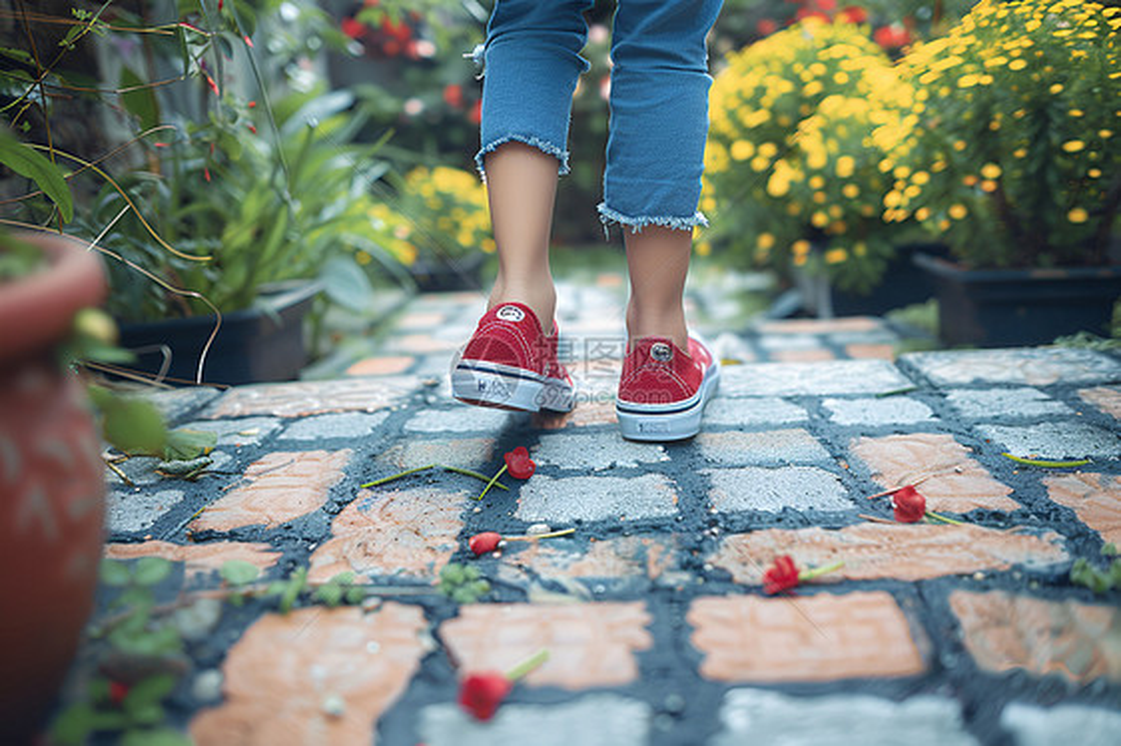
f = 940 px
Work out whether the stone tile at (886, 551) or the rolled jean cuff at (651, 220) is the more distant one.
1: the stone tile
2: the rolled jean cuff
=> 2: the rolled jean cuff
Give me the range from the camera to the gray paver stone at (810, 379).
1: 287.3 cm
2: 163.4 cm
3: 92.9 cm
4: 52.9 cm
=> 3: 92.9 cm
Report the depth value at the white rubber sole at (509, 387).
1: 72.0 cm
2: 40.9 cm
3: 126.5 cm
=> 1: 72.0 cm
i need the depth for the spot at (896, 256)
1: 142.6 cm
2: 40.9 cm
3: 266.3 cm
4: 76.4 cm
=> 1: 142.6 cm
Tell me the distance from the viewpoint to the red canvas shoe at (511, 364).
1: 119.8 cm
2: 71.7 cm
3: 25.7 cm
4: 42.9 cm
=> 2: 71.7 cm
How far does the potted plant at (806, 154) lie from the point of view of this shot?
1: 735.6 cm
2: 140.0 cm
3: 423.1 cm
4: 243.4 cm
=> 2: 140.0 cm
Looking at this photo, what's the depth of the spot at (661, 44)?
1: 70.8 cm
2: 138.3 cm
3: 36.3 cm
=> 1: 70.8 cm
At what distance from the camera does the spot at (735, 621) appear?
1: 24.4 cm
2: 53.4 cm
3: 11.2 cm
4: 116.6 cm
=> 2: 53.4 cm
